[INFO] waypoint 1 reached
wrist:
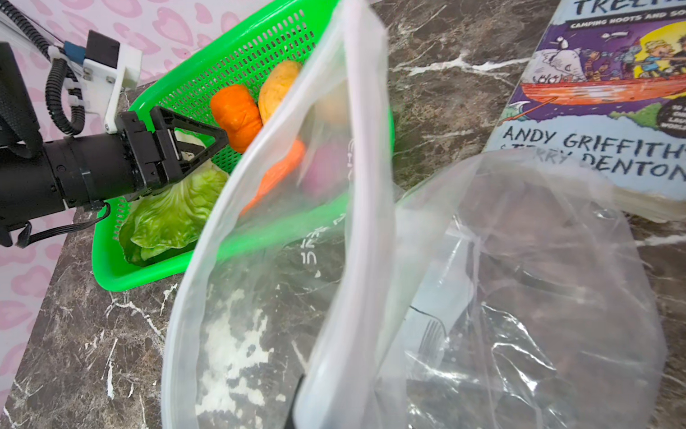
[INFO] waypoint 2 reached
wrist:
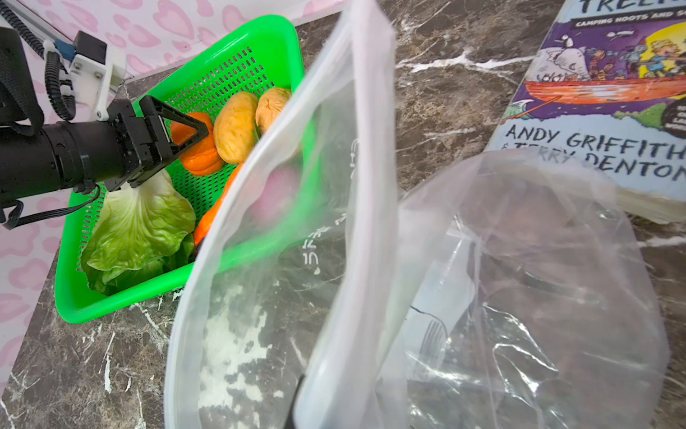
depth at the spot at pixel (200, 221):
38.5 centimetres
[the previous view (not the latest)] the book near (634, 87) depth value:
24.5 centimetres
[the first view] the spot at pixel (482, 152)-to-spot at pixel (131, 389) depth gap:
8.6 centimetres
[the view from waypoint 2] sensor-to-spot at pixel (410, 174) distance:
31.7 centimetres
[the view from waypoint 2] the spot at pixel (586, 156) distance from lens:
24.2 centimetres
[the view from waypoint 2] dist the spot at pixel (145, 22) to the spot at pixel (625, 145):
70.5 centimetres
